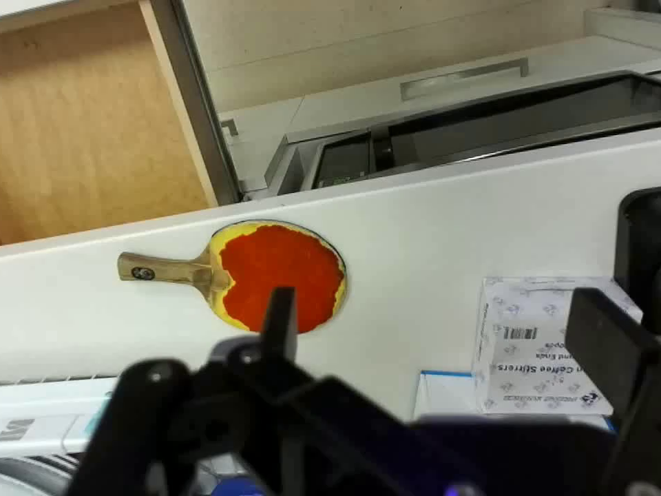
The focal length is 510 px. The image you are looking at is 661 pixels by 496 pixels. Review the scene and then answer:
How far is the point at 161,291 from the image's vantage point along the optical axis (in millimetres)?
595

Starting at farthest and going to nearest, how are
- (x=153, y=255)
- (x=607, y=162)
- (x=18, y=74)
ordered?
(x=18, y=74)
(x=153, y=255)
(x=607, y=162)

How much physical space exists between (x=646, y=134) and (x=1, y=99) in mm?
765

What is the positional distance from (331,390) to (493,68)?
1.142 meters

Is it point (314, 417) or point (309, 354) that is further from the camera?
point (309, 354)

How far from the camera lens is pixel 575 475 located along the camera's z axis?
82 millimetres

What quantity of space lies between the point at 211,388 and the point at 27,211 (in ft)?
2.505

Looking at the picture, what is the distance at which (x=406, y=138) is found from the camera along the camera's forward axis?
0.865m

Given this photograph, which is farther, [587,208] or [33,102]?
[33,102]

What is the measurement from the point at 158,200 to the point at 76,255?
6.79 inches

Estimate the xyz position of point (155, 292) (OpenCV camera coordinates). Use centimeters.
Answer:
(-20.5, 5.2, 59.6)

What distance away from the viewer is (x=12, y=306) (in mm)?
624

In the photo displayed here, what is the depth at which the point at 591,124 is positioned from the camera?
0.715 m

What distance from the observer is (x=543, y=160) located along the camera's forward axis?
49.9cm

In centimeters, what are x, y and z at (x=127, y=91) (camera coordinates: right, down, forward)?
(-26.1, -20.1, 65.3)

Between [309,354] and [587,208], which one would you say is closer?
[587,208]

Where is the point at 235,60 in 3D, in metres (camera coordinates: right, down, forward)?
(-0.249, -0.492, 1.335)

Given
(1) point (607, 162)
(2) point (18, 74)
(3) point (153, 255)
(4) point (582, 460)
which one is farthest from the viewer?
(2) point (18, 74)

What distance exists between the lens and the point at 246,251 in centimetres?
56.2

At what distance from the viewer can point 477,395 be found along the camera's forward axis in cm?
61.7

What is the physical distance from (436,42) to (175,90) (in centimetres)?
89.6

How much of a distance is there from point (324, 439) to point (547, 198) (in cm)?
49.4

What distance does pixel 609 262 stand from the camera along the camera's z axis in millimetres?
556
